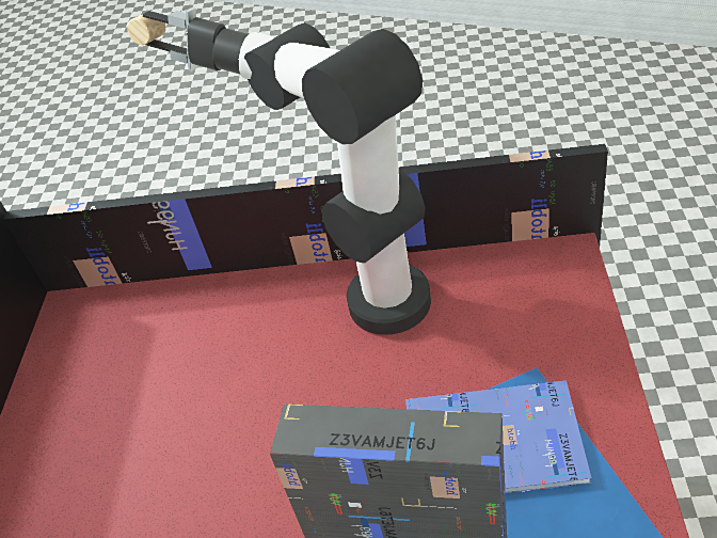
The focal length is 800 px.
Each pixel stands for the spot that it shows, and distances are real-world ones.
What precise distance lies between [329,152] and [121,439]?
185.9 cm

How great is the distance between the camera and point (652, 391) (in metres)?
1.968

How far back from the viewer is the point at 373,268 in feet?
3.787

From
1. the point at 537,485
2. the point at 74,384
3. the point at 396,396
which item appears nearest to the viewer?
the point at 537,485

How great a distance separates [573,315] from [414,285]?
246 millimetres

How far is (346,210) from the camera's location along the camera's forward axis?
106.5cm

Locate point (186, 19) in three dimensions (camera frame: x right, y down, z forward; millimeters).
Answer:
(-276, -400, 1301)

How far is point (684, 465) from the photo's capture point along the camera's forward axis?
5.949 ft

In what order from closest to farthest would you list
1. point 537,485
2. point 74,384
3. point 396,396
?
1. point 537,485
2. point 396,396
3. point 74,384

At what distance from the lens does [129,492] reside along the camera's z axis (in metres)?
1.093

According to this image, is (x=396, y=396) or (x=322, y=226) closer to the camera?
(x=396, y=396)

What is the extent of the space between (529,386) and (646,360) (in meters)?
1.075

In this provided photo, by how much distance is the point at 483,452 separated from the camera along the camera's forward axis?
718 millimetres

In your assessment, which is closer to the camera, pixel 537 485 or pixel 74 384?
pixel 537 485

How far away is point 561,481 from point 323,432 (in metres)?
0.382

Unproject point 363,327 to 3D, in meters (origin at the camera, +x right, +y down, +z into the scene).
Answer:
(0.007, 0.089, 1.224)

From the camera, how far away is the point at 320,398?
1.154m

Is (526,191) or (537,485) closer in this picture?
(537,485)

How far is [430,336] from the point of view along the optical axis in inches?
47.37

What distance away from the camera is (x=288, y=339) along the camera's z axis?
1.242 metres

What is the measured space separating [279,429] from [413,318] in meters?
0.469

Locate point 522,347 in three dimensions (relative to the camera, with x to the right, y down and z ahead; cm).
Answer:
(24.0, 11.5, 116.2)

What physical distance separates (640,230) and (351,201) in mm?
1558
